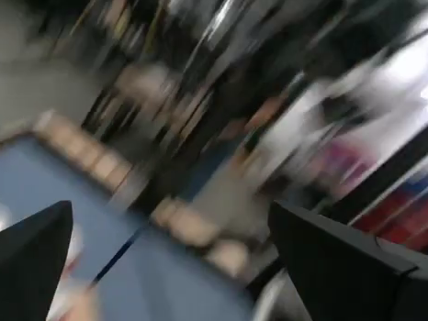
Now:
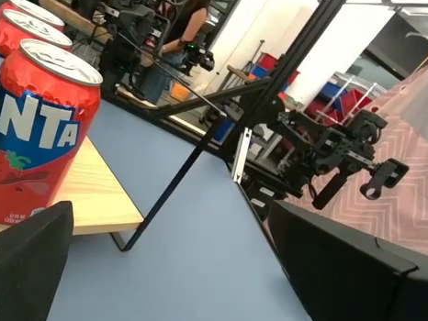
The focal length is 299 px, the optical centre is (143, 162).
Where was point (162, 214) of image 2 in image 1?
out of view
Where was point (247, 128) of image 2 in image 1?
[276, 277]
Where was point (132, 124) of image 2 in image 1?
[155, 260]
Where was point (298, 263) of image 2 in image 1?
on the gripper
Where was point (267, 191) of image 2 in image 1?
out of view
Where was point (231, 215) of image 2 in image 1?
out of view
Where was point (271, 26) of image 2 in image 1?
hidden
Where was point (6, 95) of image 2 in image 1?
out of view
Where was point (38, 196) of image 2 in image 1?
out of view
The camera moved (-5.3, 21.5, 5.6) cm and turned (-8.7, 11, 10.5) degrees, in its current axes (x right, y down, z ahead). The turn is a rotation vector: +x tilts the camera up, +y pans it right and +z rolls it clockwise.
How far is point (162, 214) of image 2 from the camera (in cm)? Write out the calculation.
Same point in image 1: out of view, so can't triangulate
Depth by eye ≈ 41.2 cm
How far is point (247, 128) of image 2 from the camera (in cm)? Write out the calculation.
Same point in image 1: (276, 277)
Lens distortion: small
With the camera's turn undone = (276, 277) rotated by (8.7, -11, -10.5) degrees = (221, 204)
Parallax in y = 204 - 128 = 76 px
Pixels from centre = 204 - 162 = 42 px
Depth = (focal length · move down - pixels from centre · move ahead) / parallax = (299 · 21.5 - 42 · 5.6) / 76 = (6428.5 - 235.2) / 76 = 6193.3 / 76 = 81.5 cm
